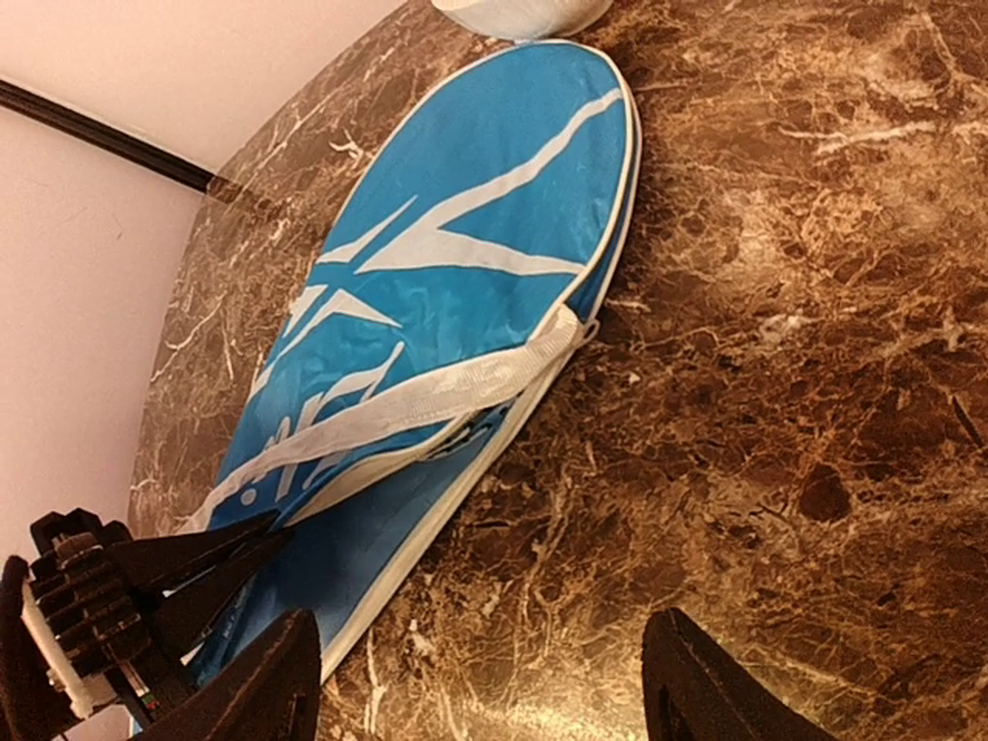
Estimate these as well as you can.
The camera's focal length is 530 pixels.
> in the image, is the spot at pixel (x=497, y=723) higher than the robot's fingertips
No.
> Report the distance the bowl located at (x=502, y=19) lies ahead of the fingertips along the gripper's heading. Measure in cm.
The bowl located at (x=502, y=19) is 23.1 cm ahead.
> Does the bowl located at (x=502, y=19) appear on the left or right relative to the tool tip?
For the bowl located at (x=502, y=19), it's right.
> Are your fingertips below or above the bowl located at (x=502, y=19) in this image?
The fingertips appear below the bowl located at (x=502, y=19) in the image.
